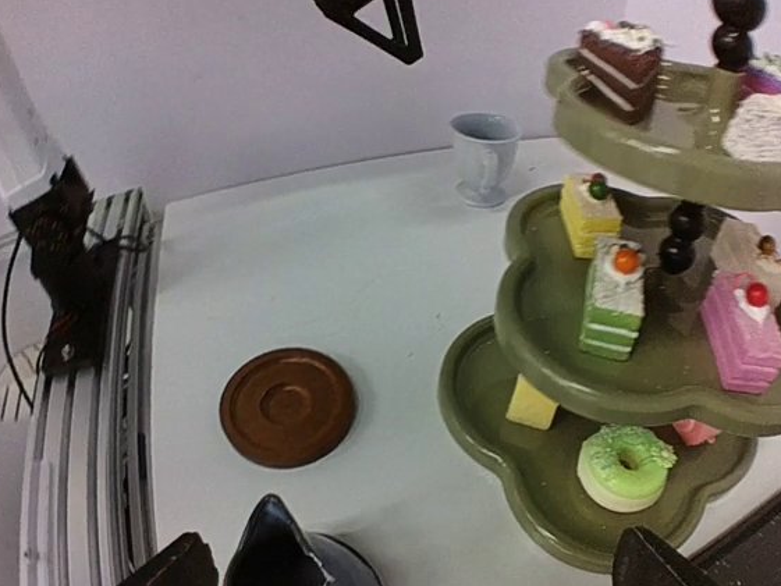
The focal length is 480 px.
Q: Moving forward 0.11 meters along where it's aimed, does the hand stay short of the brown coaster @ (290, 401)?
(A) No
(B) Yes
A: (B)
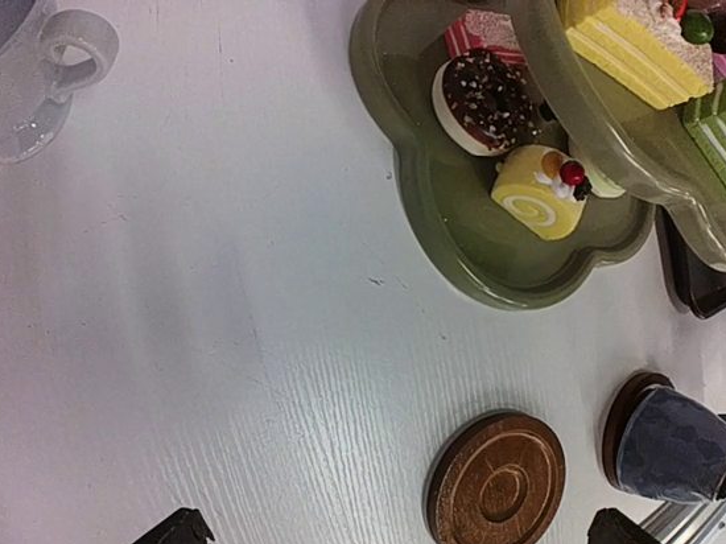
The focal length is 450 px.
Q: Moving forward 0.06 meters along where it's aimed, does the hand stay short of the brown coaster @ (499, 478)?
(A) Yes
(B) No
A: (A)
